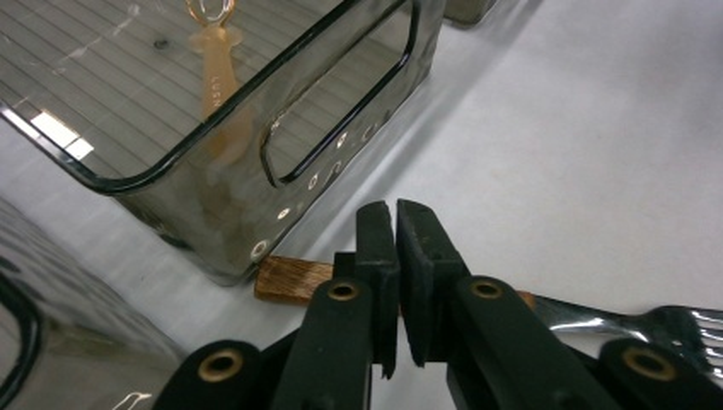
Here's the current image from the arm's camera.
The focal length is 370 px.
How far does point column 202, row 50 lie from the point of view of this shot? Approx. 190 mm.
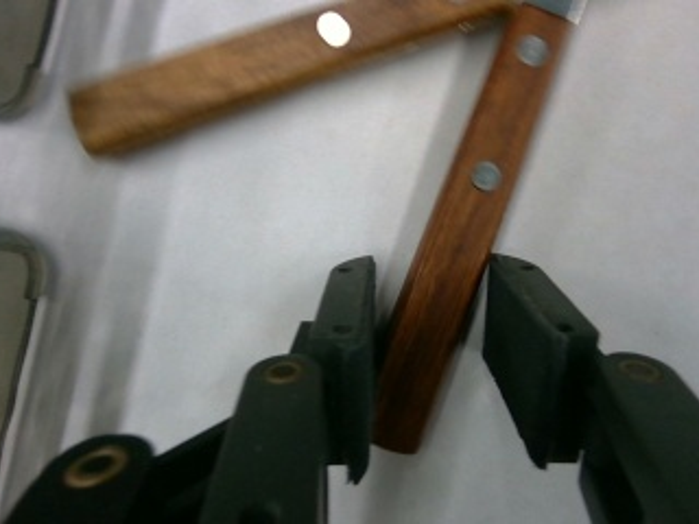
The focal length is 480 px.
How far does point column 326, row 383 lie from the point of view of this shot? Approx. 70 mm.
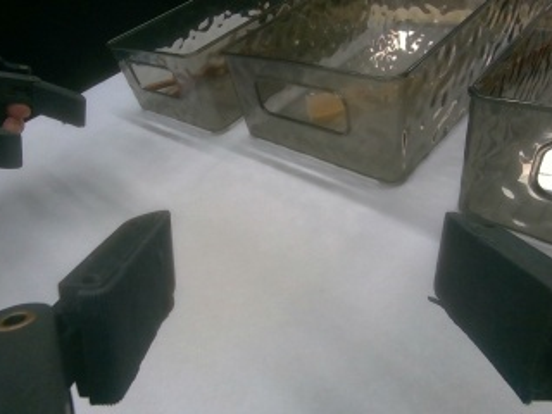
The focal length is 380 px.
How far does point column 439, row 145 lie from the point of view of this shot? Approx. 267 mm.
